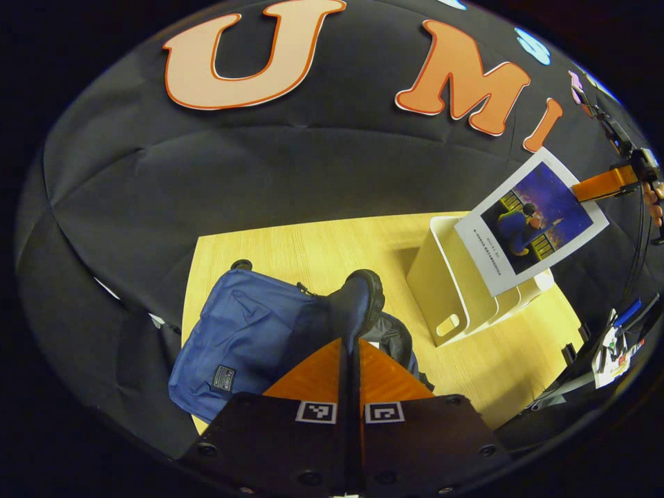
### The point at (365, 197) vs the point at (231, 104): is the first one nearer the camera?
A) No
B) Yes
A

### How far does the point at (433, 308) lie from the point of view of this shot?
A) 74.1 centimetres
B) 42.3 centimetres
B

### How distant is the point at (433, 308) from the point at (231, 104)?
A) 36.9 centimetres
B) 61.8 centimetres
B

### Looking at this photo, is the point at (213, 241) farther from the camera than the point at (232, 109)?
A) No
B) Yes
B

